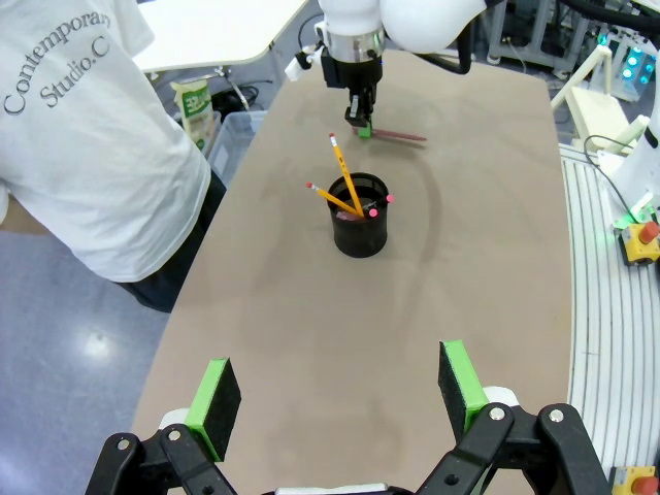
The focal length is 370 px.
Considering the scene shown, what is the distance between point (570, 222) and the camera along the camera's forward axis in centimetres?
70.5

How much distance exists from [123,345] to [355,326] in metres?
1.460

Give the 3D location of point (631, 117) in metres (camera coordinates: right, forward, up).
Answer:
(2.197, 1.980, 1.006)

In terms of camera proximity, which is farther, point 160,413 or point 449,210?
point 449,210

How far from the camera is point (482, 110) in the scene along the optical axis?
0.693m

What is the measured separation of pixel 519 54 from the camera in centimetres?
203.6

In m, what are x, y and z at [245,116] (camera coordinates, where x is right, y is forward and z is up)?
(-0.462, 1.872, 0.736)

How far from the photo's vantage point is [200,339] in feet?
1.716

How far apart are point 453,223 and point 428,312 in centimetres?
15.8

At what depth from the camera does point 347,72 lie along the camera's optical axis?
1.753 ft

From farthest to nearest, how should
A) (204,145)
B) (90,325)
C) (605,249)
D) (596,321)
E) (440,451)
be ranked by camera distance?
(204,145) → (90,325) → (605,249) → (596,321) → (440,451)

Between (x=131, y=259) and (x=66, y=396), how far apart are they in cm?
138.3

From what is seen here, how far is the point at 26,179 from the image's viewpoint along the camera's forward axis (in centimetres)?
42.6

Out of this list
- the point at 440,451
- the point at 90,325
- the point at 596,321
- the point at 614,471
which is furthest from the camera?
the point at 90,325

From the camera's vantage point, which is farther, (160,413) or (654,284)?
(654,284)

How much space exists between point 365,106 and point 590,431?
70.4cm

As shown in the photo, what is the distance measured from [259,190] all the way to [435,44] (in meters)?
0.382

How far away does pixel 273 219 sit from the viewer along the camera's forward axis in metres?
0.611

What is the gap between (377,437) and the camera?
0.439 metres

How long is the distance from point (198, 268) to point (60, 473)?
1.664 metres

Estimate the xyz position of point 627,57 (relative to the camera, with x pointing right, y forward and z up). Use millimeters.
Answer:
(2243, 1901, 1497)

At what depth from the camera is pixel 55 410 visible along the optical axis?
4.548ft
